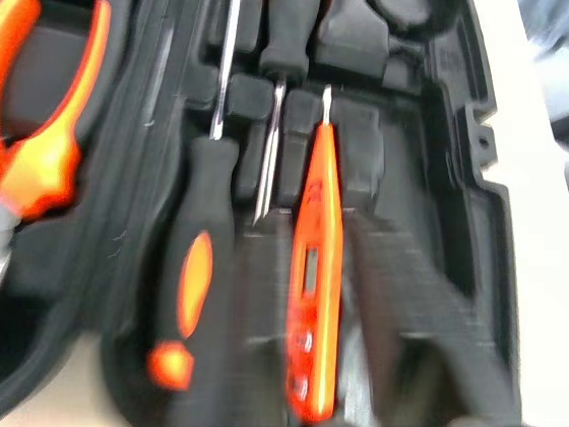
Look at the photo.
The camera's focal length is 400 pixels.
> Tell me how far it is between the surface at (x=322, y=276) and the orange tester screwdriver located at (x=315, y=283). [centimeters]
0.4 centimetres
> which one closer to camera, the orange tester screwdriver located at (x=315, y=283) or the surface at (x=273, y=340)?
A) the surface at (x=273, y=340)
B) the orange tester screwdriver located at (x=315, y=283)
A
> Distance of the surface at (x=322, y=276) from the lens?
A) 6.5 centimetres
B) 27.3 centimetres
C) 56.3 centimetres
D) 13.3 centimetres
D
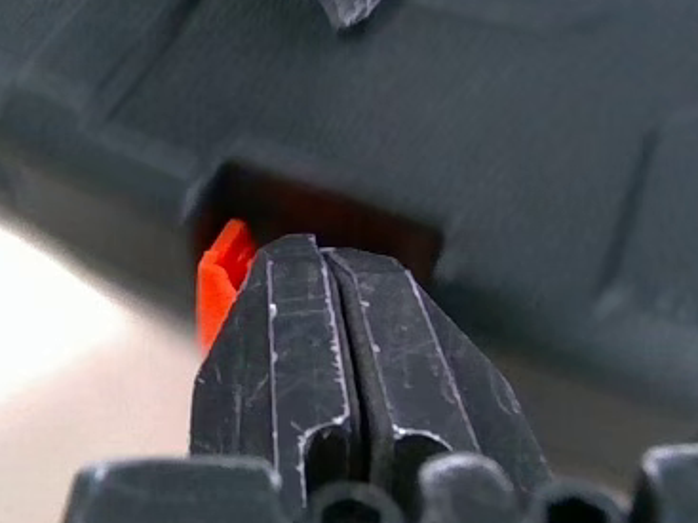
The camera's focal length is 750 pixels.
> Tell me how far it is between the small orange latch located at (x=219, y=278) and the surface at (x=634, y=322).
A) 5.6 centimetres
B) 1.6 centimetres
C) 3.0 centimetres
A
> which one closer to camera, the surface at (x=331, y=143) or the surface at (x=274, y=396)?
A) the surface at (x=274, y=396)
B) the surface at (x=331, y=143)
A
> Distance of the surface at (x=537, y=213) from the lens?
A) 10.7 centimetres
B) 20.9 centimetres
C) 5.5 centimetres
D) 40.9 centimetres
A
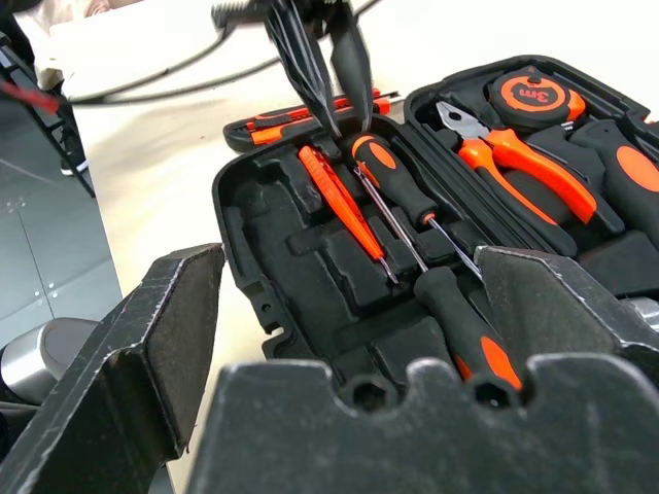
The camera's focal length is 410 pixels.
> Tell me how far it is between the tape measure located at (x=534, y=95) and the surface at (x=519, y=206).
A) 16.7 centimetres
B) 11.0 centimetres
B
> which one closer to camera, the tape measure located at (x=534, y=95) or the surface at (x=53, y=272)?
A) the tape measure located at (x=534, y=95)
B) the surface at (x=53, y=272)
A
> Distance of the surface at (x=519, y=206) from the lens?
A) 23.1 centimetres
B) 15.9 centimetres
A
